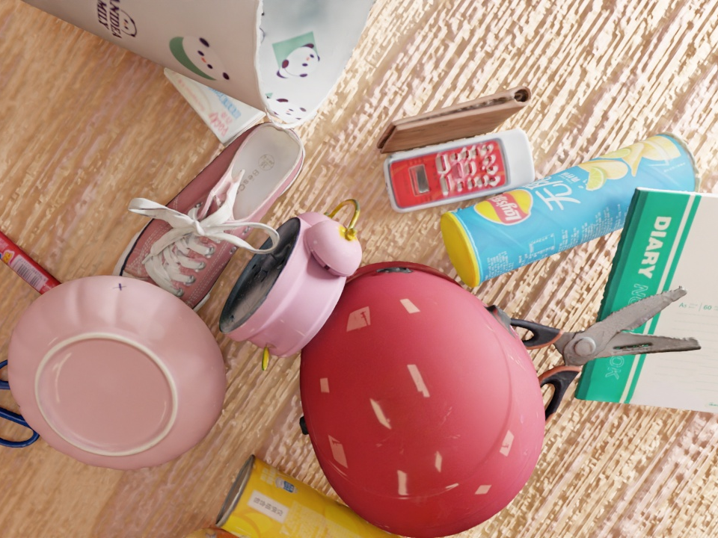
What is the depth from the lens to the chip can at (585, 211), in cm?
61.0
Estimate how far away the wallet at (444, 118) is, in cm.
59.0
